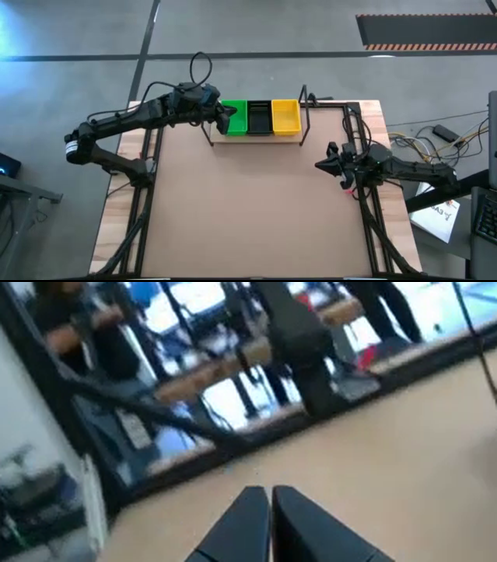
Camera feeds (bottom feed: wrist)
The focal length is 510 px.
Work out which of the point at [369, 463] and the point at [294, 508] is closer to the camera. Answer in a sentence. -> Comparing the point at [369, 463] and the point at [294, 508], the smaller distance from the camera belongs to the point at [294, 508].
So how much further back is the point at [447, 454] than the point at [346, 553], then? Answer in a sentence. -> The difference in camera distance, the point at [447, 454] minus the point at [346, 553], is 44.8 centimetres.
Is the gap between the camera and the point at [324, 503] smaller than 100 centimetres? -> yep
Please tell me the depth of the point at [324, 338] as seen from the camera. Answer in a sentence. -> From the look of it, the point at [324, 338] is 73.7 centimetres from the camera.
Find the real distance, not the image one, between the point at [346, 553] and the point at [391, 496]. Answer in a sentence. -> The distance from the point at [346, 553] to the point at [391, 496] is 44.3 centimetres.
